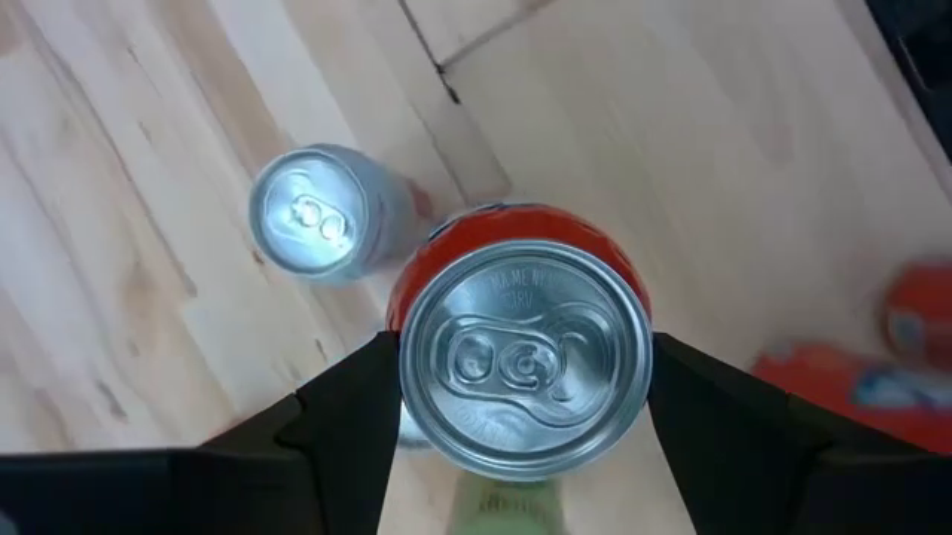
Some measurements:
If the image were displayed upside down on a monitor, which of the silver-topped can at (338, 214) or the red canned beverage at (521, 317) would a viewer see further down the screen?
the silver-topped can
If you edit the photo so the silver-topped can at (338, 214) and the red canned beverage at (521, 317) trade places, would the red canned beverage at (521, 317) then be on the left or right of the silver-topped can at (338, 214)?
left
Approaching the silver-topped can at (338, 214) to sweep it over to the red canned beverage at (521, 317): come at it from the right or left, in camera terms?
left
